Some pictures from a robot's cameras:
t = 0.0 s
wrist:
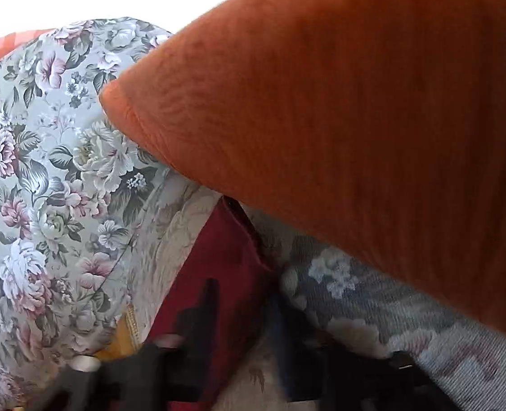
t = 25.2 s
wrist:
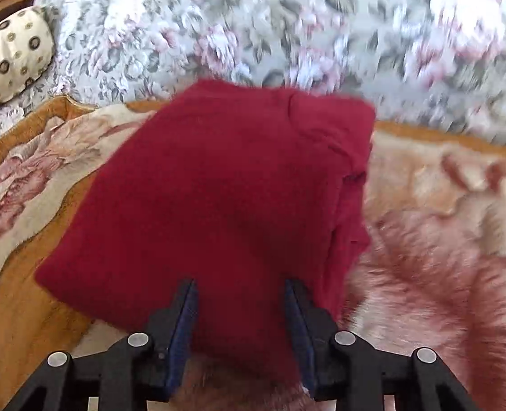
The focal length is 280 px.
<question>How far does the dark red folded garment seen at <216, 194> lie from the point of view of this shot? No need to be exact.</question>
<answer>The depth is 6 inches.</answer>
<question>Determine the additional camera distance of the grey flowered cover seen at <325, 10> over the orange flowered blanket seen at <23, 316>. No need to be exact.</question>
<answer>By about 6 inches.</answer>
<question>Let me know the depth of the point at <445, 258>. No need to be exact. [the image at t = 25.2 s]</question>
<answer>Estimated at 6 inches.</answer>
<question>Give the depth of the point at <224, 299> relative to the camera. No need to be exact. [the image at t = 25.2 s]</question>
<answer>Roughly 5 inches from the viewpoint.</answer>
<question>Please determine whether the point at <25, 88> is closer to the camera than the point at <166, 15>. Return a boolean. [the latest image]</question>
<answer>false</answer>
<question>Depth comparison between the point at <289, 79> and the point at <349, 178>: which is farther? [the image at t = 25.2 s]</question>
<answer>The point at <289, 79> is further away.</answer>
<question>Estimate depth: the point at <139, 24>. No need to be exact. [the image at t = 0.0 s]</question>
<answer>14 inches, roughly.</answer>
